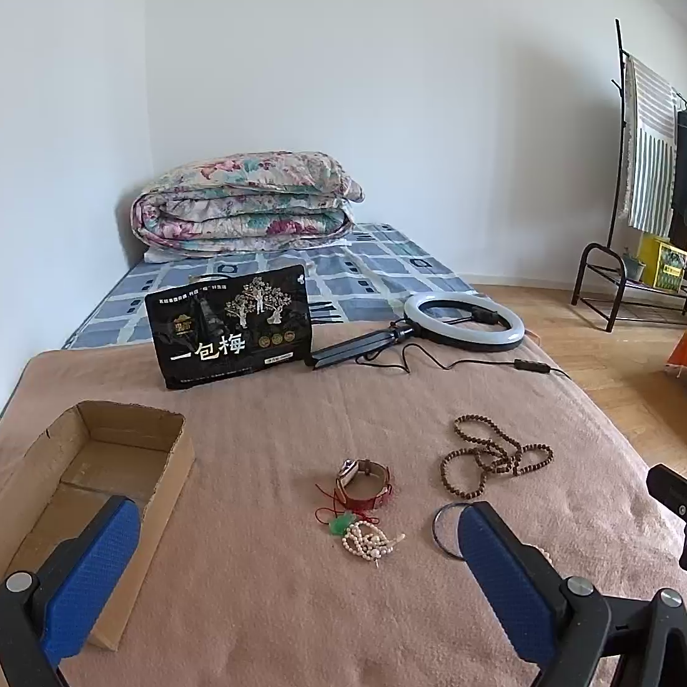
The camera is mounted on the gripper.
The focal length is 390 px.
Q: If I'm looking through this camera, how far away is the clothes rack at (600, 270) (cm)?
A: 146.4
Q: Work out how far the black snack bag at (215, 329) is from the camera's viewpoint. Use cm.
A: 53.8
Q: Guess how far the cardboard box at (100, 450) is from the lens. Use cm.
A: 43.6
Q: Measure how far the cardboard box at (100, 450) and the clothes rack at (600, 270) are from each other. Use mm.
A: 2220
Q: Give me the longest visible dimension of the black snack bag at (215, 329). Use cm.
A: 23.0
